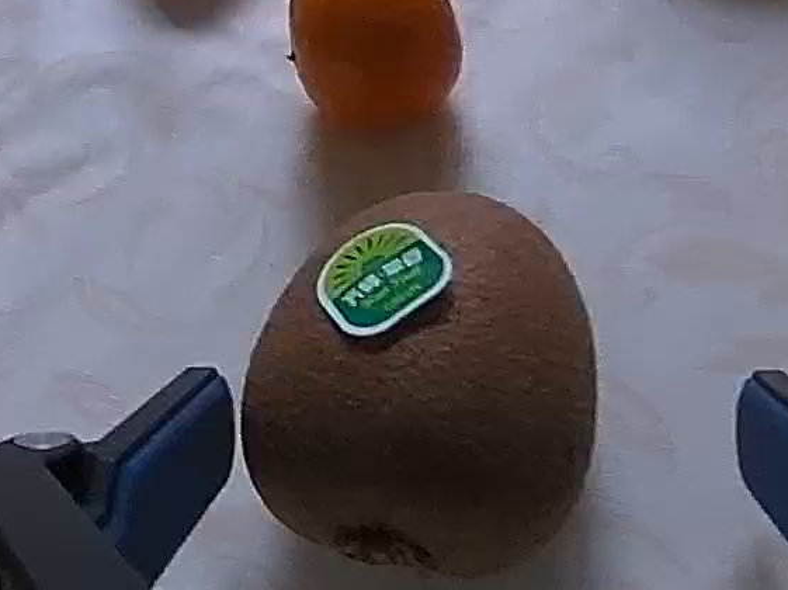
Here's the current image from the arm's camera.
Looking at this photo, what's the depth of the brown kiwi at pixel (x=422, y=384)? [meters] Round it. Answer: 0.11 meters
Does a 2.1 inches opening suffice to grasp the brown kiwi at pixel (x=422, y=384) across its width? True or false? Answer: true
